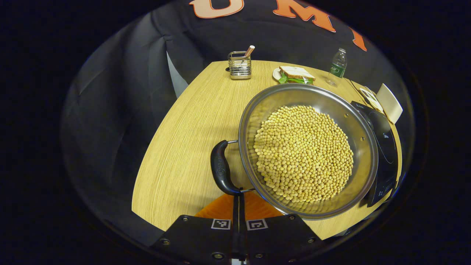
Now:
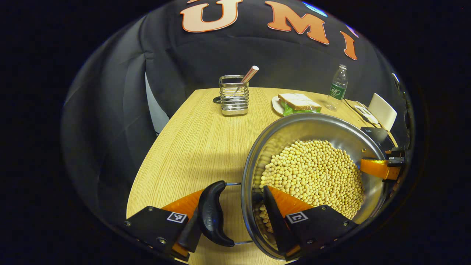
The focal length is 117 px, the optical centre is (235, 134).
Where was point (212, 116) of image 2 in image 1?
[223, 80]
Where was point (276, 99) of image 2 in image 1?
[278, 70]
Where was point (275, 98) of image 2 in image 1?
[277, 69]
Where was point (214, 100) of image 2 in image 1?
[226, 69]
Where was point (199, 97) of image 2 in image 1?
[215, 67]
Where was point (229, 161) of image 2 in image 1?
[229, 108]
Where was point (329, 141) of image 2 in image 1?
[312, 106]
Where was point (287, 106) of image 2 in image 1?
[283, 75]
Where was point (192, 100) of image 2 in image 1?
[209, 69]
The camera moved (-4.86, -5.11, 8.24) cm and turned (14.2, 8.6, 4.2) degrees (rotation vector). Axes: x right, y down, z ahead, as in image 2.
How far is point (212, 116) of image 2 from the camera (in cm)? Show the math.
Match in image 1: (223, 80)
Lens distortion: too large to triangulate
Estimated depth ≈ 31.3 cm
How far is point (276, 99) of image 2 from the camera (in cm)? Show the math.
Match in image 1: (278, 70)
Lens distortion: too large to triangulate
Estimated depth ≈ 35.2 cm
